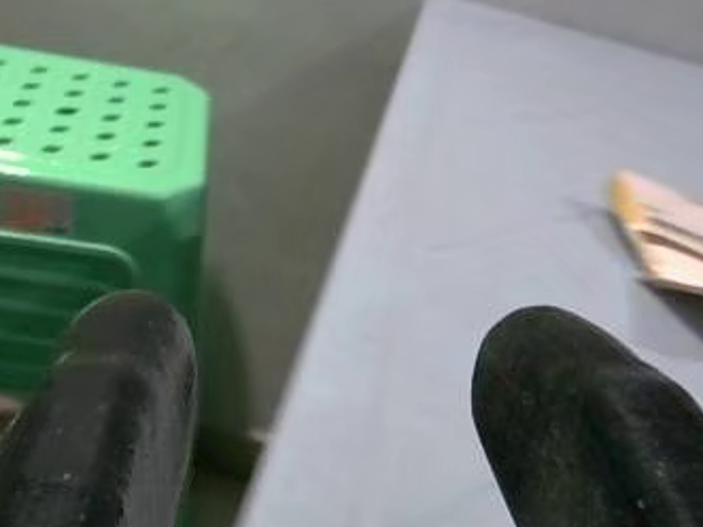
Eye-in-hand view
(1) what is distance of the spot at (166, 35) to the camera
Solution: 89.3 centimeters
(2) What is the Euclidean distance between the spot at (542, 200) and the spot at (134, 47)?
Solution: 58.6 centimeters
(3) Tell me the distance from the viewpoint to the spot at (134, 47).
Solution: 90.2 centimeters
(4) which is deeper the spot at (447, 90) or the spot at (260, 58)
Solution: the spot at (260, 58)
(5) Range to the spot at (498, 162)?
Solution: 49.3 centimeters
